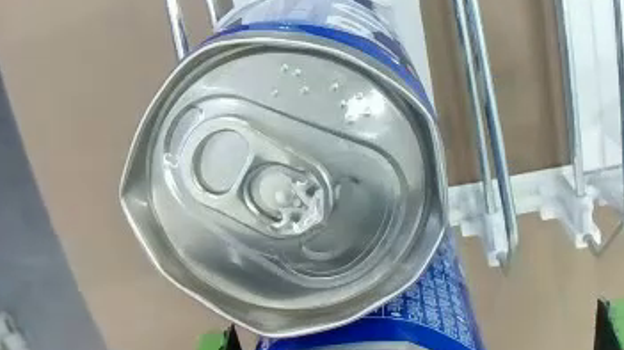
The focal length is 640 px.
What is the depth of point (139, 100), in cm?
23.3
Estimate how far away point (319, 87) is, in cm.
9.5
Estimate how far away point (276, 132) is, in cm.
9.6
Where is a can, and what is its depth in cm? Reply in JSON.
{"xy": [281, 192], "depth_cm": 9.8}
